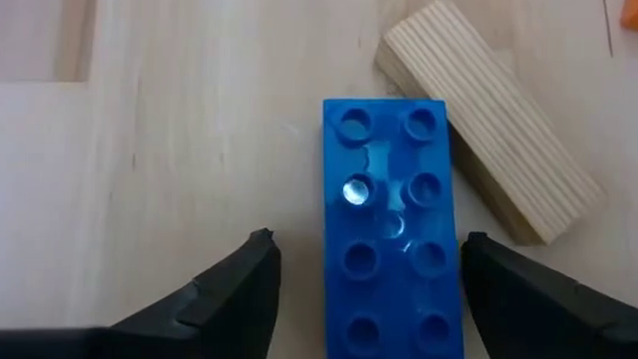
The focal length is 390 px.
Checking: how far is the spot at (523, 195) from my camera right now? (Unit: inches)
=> about 3.9 inches
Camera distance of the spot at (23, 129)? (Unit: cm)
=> about 11.2 centimeters
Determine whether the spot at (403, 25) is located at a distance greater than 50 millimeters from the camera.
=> yes
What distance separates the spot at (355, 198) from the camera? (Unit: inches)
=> about 3.6 inches
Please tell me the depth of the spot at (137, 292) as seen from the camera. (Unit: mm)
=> about 105 millimeters
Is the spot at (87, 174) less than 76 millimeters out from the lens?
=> no
